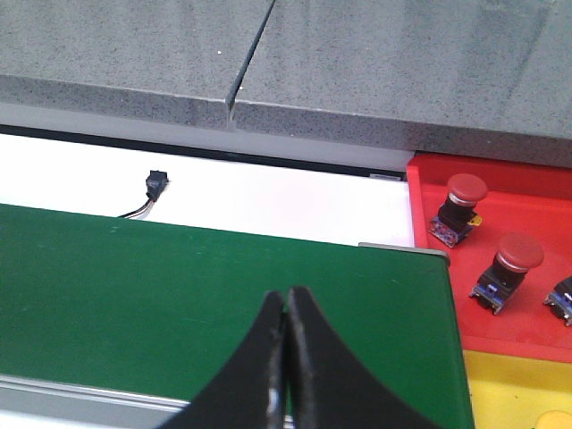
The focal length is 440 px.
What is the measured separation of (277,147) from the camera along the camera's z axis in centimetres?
54.7

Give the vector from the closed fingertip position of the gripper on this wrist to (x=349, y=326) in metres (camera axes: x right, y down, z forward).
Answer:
(0.047, 0.060, 0.215)

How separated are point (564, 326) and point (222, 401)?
0.443 metres

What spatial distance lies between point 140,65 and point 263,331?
513 mm

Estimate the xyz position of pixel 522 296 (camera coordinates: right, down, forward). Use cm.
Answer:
(23.3, 9.0, 43.3)

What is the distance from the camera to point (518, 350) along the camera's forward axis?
36.1cm

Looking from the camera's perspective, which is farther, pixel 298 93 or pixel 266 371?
pixel 298 93

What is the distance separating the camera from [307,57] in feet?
1.875

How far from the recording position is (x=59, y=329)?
320 millimetres

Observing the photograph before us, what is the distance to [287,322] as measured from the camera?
0.315ft

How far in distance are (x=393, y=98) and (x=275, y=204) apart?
0.598 ft

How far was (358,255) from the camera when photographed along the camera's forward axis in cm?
37.8

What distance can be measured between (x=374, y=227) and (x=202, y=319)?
0.785 feet

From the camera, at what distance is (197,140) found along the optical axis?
1.833 ft

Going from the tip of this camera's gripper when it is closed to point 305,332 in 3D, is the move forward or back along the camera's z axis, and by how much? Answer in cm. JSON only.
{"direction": "back", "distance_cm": 2.6}

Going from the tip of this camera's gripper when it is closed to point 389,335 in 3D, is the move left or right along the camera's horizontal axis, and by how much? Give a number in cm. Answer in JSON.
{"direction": "right", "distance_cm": 7.6}

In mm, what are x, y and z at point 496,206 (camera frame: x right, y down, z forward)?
(250, 3, 521)

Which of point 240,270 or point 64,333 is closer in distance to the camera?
point 64,333

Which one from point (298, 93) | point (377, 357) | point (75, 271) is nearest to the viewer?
point (377, 357)

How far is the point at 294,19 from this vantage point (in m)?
0.655

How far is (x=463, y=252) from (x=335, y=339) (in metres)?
0.423

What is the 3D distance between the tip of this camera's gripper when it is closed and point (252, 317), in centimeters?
22.5

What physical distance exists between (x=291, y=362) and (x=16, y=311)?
0.310m

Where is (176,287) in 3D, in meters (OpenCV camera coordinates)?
(-0.084, 0.066, 0.348)

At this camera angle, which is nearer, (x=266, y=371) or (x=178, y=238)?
(x=266, y=371)

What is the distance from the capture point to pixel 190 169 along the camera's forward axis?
1.806ft

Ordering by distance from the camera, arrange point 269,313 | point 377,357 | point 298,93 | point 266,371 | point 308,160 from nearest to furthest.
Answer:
1. point 266,371
2. point 269,313
3. point 377,357
4. point 298,93
5. point 308,160
